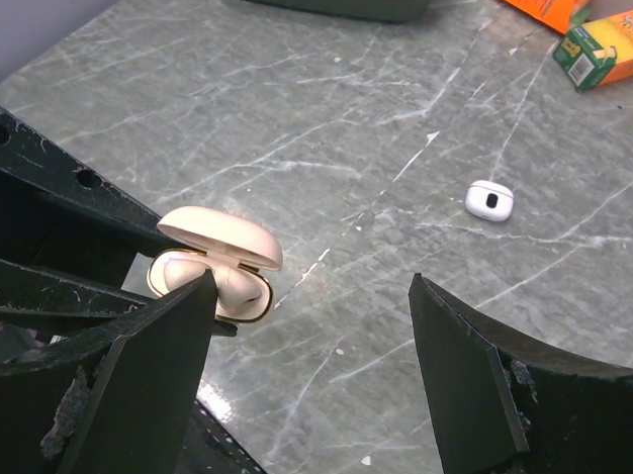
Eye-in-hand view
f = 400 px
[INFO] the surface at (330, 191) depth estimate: 19.3 in
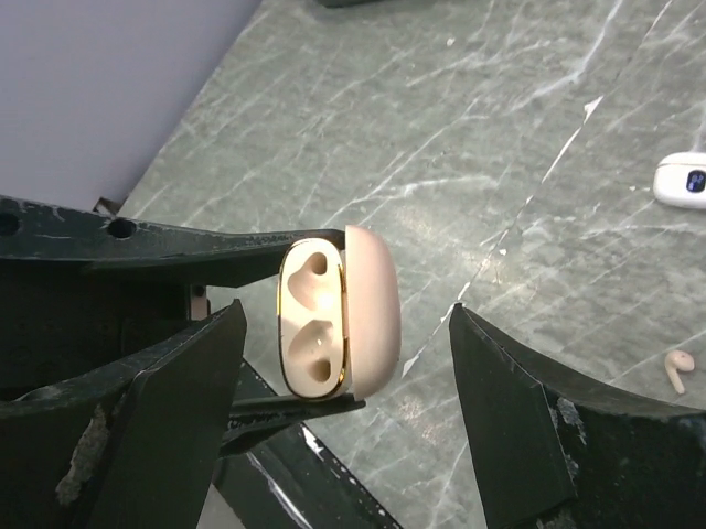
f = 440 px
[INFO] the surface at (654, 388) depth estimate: 13.1 in
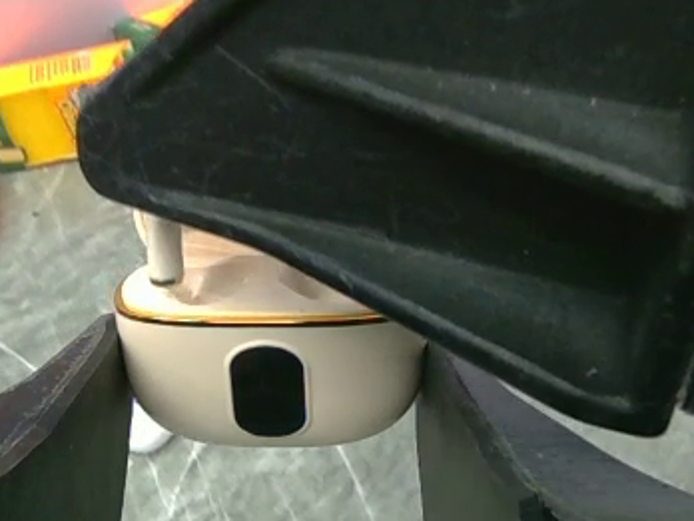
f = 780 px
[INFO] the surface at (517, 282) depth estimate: 3.4 in
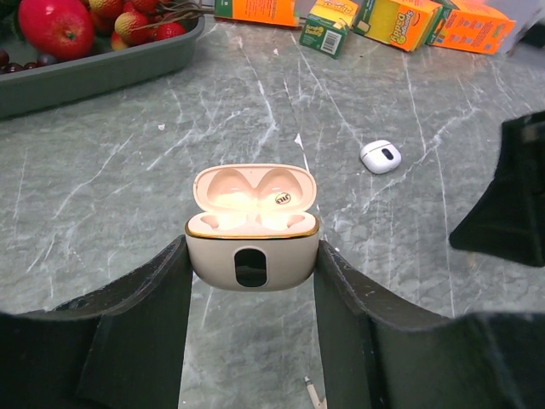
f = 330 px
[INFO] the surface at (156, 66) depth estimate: 16.8 in
